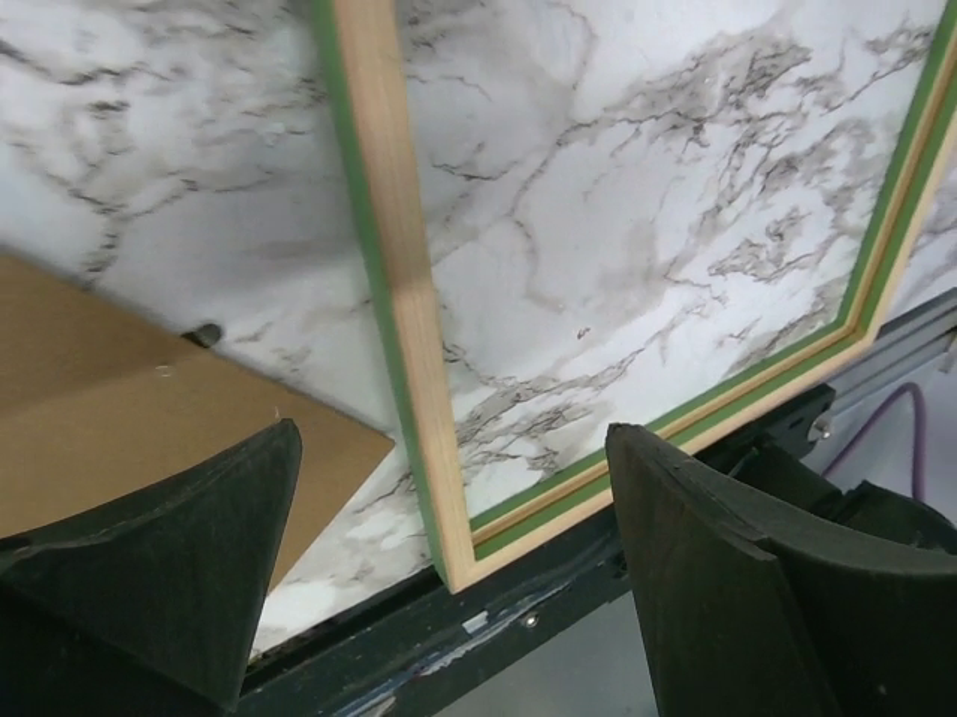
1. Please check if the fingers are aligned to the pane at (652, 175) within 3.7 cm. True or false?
False.
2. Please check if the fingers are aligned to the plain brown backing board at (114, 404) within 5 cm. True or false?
False.
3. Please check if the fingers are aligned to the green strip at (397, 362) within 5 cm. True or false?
True.
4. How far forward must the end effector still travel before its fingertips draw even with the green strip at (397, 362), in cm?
Approximately 5.1 cm.
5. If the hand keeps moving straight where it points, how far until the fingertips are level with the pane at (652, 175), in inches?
Approximately 5.2 in.
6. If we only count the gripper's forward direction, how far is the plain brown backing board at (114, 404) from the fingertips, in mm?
Approximately 17 mm.
